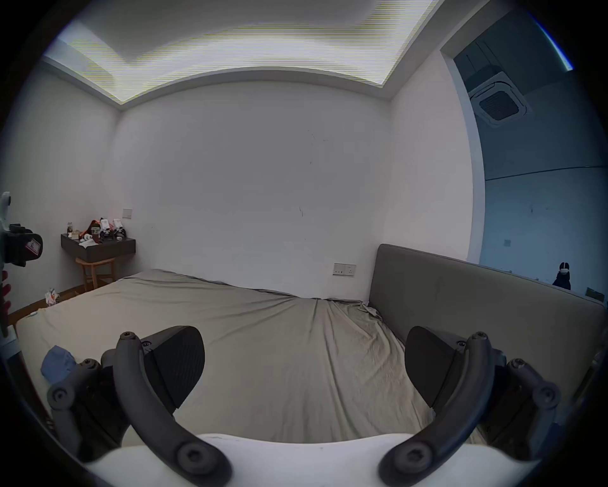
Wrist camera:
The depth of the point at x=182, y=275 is 1.312 m.
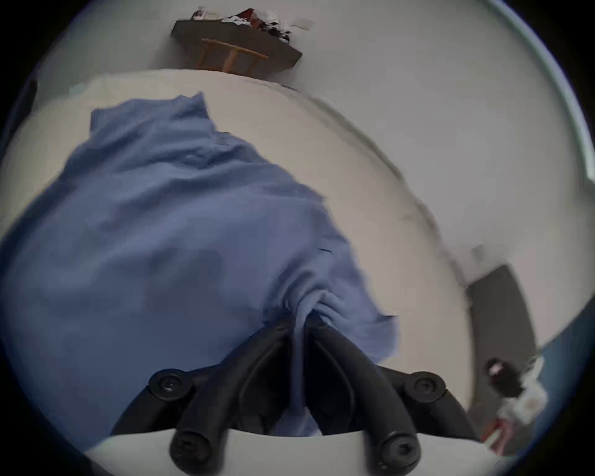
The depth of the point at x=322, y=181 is 0.302 m.
